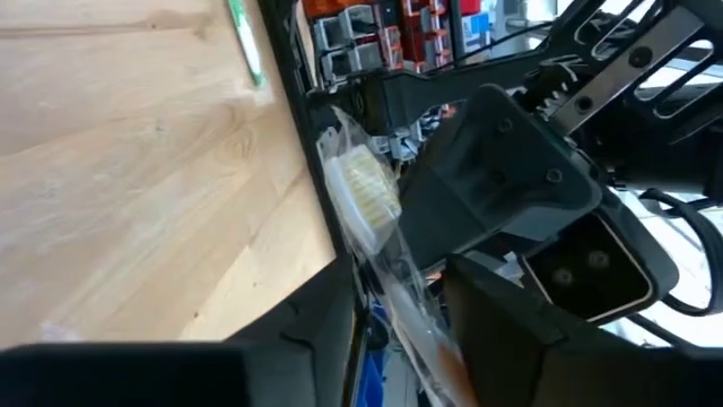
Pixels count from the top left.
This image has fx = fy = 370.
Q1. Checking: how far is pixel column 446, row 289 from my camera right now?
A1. It's roughly 102mm from the lens.

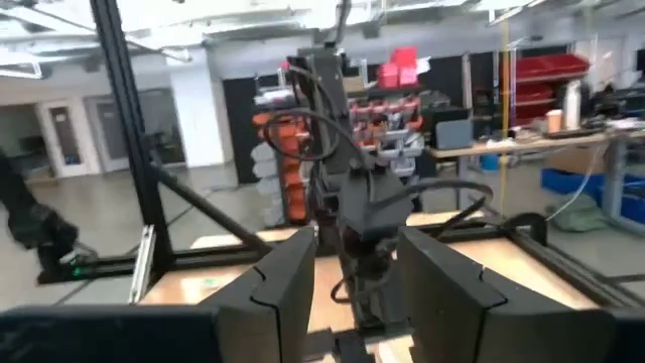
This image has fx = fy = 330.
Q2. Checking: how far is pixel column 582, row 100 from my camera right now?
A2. It's roughly 2670mm from the lens.

